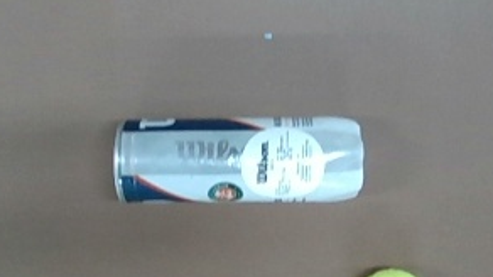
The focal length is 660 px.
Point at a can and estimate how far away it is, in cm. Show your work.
Pixel: (232, 157)
Endpoints: (115, 159), (362, 159)
Span in pixels = 362 - 115 = 247 px
Actual span ≈ 20.7 cm
Depth = focal length × actual span / span in pixels = 660 × 20.7 / 247 = 55.3 cm
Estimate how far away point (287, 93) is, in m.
0.611
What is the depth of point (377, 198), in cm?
62.4
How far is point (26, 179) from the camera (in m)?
0.624
